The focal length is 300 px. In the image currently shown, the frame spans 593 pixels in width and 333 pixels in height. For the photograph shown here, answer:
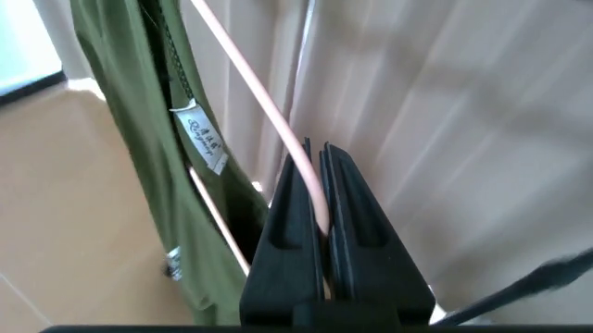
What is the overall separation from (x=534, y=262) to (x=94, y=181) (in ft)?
5.103

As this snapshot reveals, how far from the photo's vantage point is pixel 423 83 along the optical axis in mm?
618

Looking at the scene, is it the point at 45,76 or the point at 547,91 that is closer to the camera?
the point at 547,91

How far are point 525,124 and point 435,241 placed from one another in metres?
0.498

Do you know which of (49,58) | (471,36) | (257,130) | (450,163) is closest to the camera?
(471,36)

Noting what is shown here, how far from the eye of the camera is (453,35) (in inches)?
21.01

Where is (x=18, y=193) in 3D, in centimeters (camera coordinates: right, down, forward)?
(-107.7, 11.0, 117.3)

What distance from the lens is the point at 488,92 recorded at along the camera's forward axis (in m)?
0.575

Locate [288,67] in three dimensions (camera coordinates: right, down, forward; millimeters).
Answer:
(-12, -246, 751)

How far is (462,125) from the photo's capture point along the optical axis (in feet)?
2.124

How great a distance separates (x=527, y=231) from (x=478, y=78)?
1.523ft

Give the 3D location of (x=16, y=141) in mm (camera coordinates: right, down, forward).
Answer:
(-1193, -103, 1292)

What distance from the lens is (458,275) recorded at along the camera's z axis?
39.93 inches

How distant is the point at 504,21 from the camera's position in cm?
48.7

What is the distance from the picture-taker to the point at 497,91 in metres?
0.567

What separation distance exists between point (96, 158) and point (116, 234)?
37.5 cm

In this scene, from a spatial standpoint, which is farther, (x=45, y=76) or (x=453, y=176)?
(x=45, y=76)

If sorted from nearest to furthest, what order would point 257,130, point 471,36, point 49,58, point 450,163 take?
point 471,36, point 450,163, point 257,130, point 49,58

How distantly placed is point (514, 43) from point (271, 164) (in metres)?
0.759

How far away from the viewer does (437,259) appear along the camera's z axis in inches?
39.83

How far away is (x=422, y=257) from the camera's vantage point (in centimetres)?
104.8

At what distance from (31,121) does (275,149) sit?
117.7 centimetres
